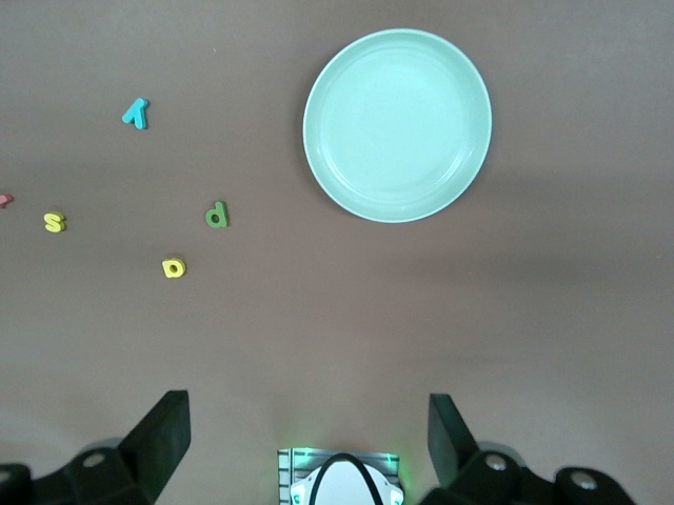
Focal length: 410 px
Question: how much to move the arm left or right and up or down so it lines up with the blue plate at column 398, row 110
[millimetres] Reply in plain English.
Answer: In the wrist camera view, aligning the jaws with the blue plate takes a move of 78 mm right and 182 mm up.

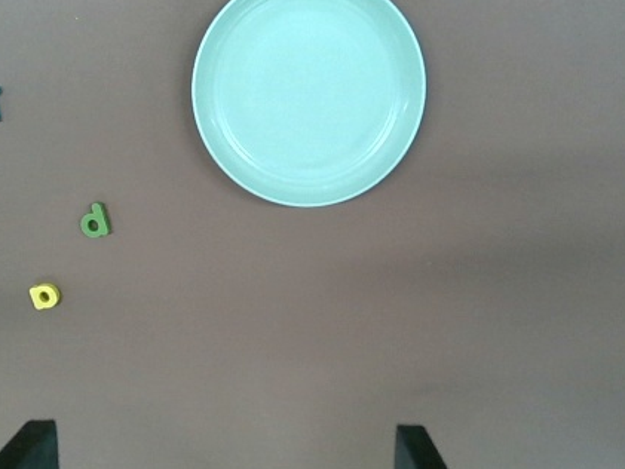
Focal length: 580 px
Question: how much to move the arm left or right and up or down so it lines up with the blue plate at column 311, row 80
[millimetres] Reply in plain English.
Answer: In the wrist camera view, aligning the jaws with the blue plate at column 311, row 80 takes a move of 51 mm right and 148 mm up.

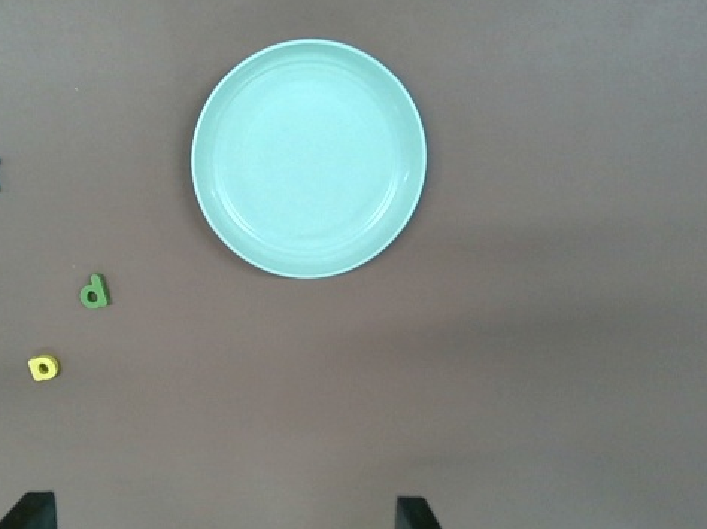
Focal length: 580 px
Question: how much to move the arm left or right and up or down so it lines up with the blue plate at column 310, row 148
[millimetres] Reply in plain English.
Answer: In the wrist camera view, aligning the jaws with the blue plate takes a move of 51 mm right and 151 mm up.

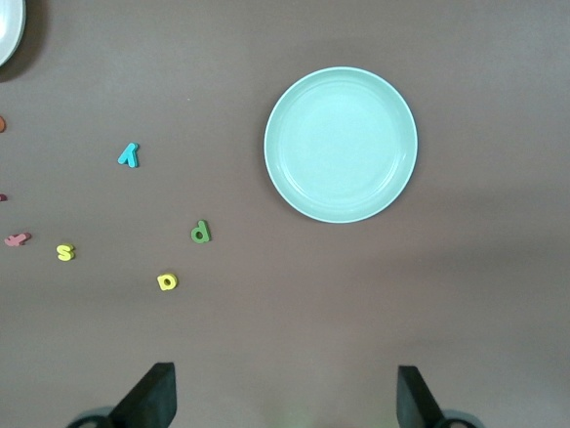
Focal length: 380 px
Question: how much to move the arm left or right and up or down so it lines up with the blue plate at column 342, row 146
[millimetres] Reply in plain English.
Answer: In the wrist camera view, aligning the jaws with the blue plate takes a move of 51 mm right and 140 mm up.

